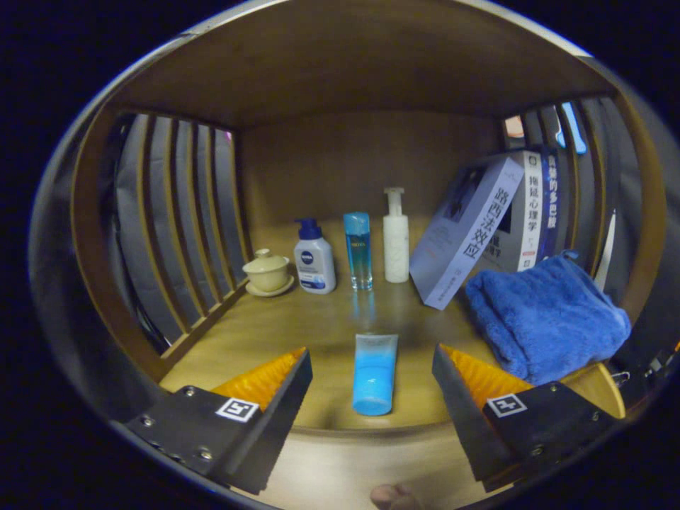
1. Okay, how far behind the spot at pixel <501, 249> does the spot at pixel <227, 162> sit?
A: 7.7 centimeters B: 3.9 centimeters
A
2. Could you tell me how far apart the spot at pixel <489, 211> and the spot at pixel <490, 260> really are?
A: 14.8 centimeters B: 8.6 centimeters
A
3. What distance is the spot at pixel <308, 338> from the camera at?
A: 6.0 centimeters B: 16.0 centimeters C: 26.1 centimeters D: 9.8 centimeters
C
4. is the camera less than 19 centimeters away from the spot at pixel <490, 260>
A: Yes B: No
B
5. So how far away from us is the spot at pixel <569, 219> in this picture?
A: 4.2 centimeters B: 19.3 centimeters C: 9.0 centimeters
B
6. Can you tell how far the spot at pixel <489, 211> is from the camera?
A: 10.7 centimeters B: 50.4 centimeters C: 4.9 centimeters D: 23.2 centimeters
D
7. what depth is the spot at pixel <443, 288> at
A: 27.4 centimeters B: 15.4 centimeters C: 48.8 centimeters D: 8.6 centimeters
A
